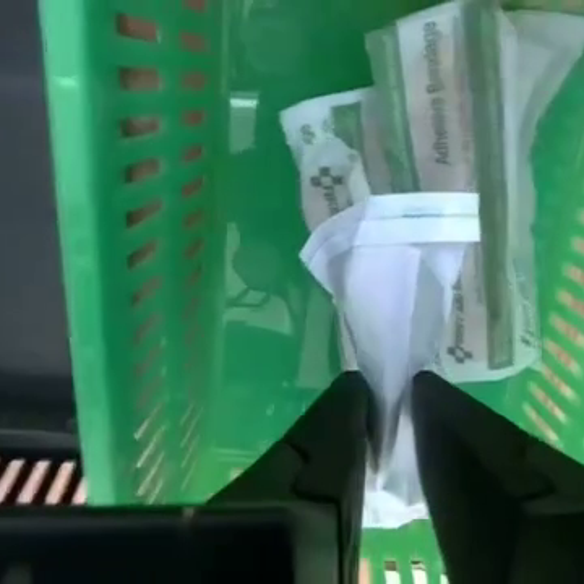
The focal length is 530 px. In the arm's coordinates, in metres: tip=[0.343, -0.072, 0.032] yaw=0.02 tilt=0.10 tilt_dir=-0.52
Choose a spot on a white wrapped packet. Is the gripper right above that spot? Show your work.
White wrapped packet: at (383, 309)
Going straight down, the gripper lands at: (383, 388)
Offset right in the picture ≈ -0.002 m
Offset up in the picture ≈ 0.021 m
Picture right, in the arm's axes = (cos(yaw), sin(yaw)) = (cos(0.02), sin(0.02)) = (1.000, 0.020)
Picture up, in the arm's axes = (-sin(yaw), cos(yaw)) = (-0.020, 1.000)
Move = offset right × picture right + offset up × picture up = -0.002 × (1.000, 0.020) + 0.021 × (-0.020, 1.000) = (-0.002, 0.021) m
Target = tip + move = (0.343, -0.072) + (-0.002, 0.021) = (0.341, -0.051) m
Distance to move = √((-0.002)² + 0.021²) = 0.021 m
Lined up (within 0.02 m)? 0.021 ≥ 0.02, so no
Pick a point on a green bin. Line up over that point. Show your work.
Green bin: at (138, 244)
Going straight down, the gripper lands at: (383, 388)
Offset right in the picture ≈ -0.043 m
Offset up in the picture ≈ 0.036 m
Picture right, in the arm's axes = (cos(yaw), sin(yaw)) = (cos(0.02), sin(0.02)) = (1.000, 0.020)
Picture up, in the arm's axes = (-sin(yaw), cos(yaw)) = (-0.020, 1.000)
Move = offset right × picture right + offset up × picture up = -0.043 × (1.000, 0.020) + 0.036 × (-0.020, 1.000) = (-0.044, 0.035) m
Target = tip + move = (0.343, -0.072) + (-0.044, 0.035) = (0.299, -0.037) m
Distance to move = √((-0.044)² + 0.035²) = 0.056 m
Lined up before the move (within 0.02 m)? 0.056 ≥ 0.02, so no
